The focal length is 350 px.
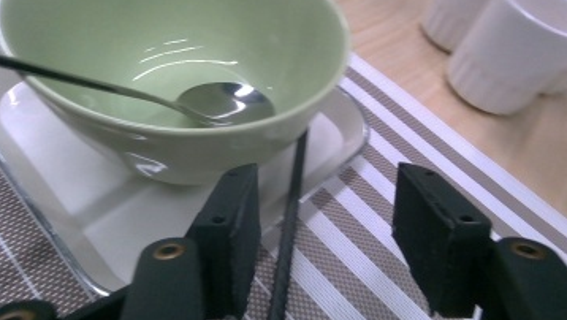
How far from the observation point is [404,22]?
29.4 cm

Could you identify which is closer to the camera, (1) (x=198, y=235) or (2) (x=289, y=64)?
(1) (x=198, y=235)

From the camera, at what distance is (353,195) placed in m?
0.18

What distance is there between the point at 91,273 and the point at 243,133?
0.275 feet

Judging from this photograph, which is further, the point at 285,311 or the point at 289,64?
the point at 289,64

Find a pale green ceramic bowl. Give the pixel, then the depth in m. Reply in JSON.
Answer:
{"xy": [173, 67], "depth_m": 0.187}

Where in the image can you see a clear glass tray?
(78, 217)

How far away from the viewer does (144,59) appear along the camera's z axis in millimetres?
178

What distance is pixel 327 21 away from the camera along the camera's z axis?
6.06 inches

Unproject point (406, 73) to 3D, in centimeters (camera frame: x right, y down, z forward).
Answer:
(9.0, -6.3, 25.1)

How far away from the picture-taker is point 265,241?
155mm

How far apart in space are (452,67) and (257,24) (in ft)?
0.49

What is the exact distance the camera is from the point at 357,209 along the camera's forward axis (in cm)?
17.4

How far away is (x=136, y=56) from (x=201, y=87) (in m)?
0.04

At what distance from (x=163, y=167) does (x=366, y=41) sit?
8.04 inches

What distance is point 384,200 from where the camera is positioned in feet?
0.59

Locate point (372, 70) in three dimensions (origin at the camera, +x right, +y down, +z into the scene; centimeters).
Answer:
(6.4, -6.4, 24.5)

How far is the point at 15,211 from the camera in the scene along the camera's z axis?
0.14 meters

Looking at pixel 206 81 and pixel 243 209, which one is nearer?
pixel 243 209
